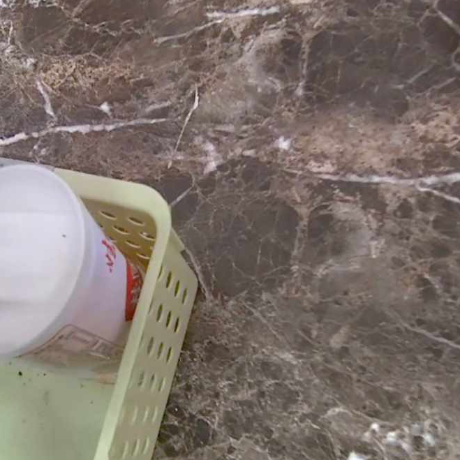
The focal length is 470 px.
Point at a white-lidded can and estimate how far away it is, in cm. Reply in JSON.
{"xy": [34, 286], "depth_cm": 15.7}
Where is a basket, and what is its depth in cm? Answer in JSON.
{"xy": [43, 440], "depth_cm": 27.7}
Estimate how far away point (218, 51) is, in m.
0.300
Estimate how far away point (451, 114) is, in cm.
24.5
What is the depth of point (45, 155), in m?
0.328
